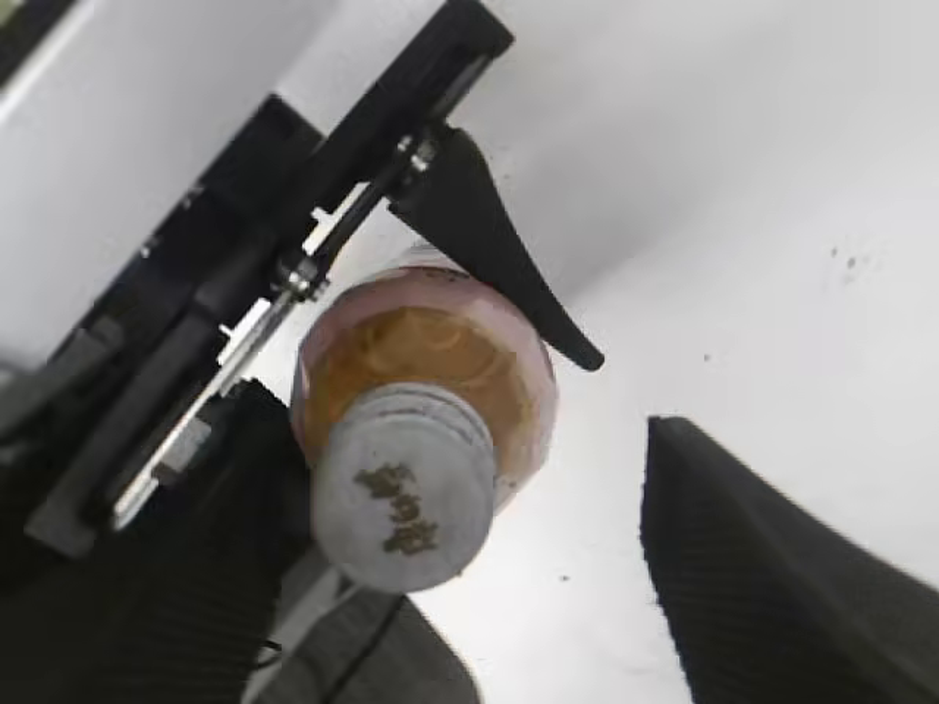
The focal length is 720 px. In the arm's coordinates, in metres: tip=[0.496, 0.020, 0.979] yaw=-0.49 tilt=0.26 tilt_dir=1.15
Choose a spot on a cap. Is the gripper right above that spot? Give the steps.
Cap: pixel (404, 486)
Where the gripper would land: (466, 475)
Offset right in the picture ≈ -0.009 m
Offset up in the picture ≈ 0.002 m
Picture right, in the arm's axes = (cos(yaw), sin(yaw)) = (cos(-0.49), sin(-0.49)) = (0.882, -0.471)
Picture up, in the arm's axes = (-sin(yaw), cos(yaw)) = (0.471, 0.882)
Move = offset right · picture right + offset up · picture up = -0.009 · (0.882, -0.471) + 0.002 · (0.471, 0.882) = (-0.007, 0.006) m
New position = tip + move = (0.496, 0.020) + (-0.007, 0.006) = (0.489, 0.026) m
Distance to move = √((-0.007)² + 0.006²) = 0.009 m
Lined up (within 0.02 m)? 0.009 < 0.02, so yes
